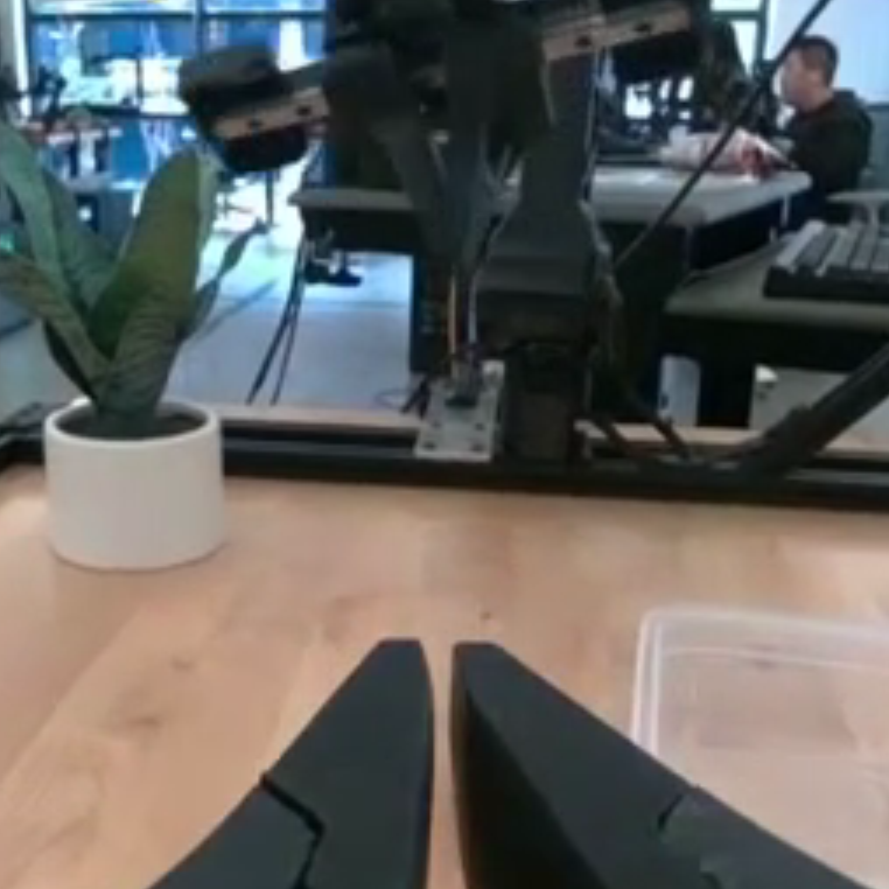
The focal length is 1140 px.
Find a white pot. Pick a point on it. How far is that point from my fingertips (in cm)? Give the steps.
Where the fingertips would meet: at (449, 702), depth ≈ 11.0 cm
White pot: at (138, 491), depth ≈ 59.3 cm
Ahead = object depth - fingertip depth = 59.3 - 11.0 = 48.3 cm
Right of the fingertips ≈ -11.8 cm
Down from the fingertips ≈ -2.6 cm
Distance = sqrt(ahead^2 + right^2 + down^2) = sqrt(48.3^2 + (-11.8)^2 + (-2.6)^2) = 49.8 cm
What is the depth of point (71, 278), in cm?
58.4
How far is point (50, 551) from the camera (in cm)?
63.0
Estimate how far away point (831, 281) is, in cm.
99.9
